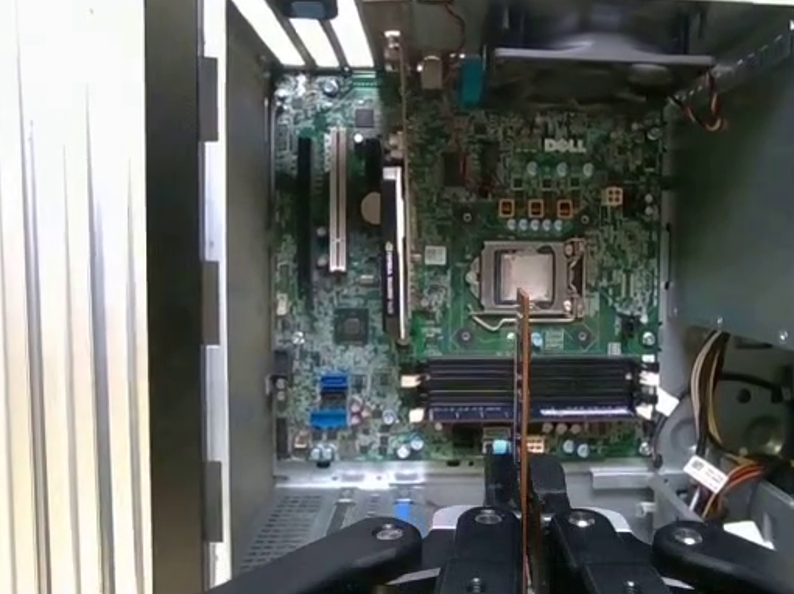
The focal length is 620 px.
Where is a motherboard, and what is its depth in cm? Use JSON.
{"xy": [424, 207], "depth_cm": 38.7}
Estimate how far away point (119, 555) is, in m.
0.40
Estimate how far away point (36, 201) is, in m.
0.38
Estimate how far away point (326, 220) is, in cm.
37.6
